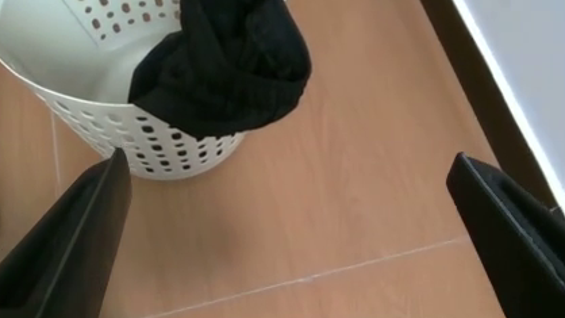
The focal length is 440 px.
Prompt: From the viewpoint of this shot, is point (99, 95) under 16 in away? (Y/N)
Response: N.

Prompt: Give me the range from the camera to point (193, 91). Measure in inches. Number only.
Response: 18.3

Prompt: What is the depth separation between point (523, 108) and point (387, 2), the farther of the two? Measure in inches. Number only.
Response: 7.8

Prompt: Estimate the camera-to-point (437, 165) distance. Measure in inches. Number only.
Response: 32.7

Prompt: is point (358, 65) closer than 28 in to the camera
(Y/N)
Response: N.

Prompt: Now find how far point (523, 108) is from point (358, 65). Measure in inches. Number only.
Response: 12.2

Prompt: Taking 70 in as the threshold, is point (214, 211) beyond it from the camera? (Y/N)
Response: N.

